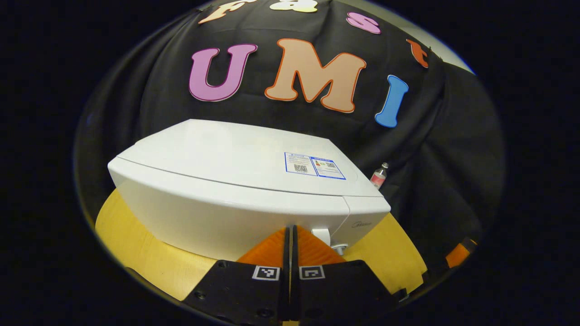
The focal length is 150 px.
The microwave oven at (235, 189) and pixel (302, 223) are 74 mm apart.
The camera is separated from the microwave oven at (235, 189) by 125 mm.
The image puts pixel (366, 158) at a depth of 625 mm.
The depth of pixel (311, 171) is 187 mm.
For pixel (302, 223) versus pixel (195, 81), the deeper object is pixel (195, 81).
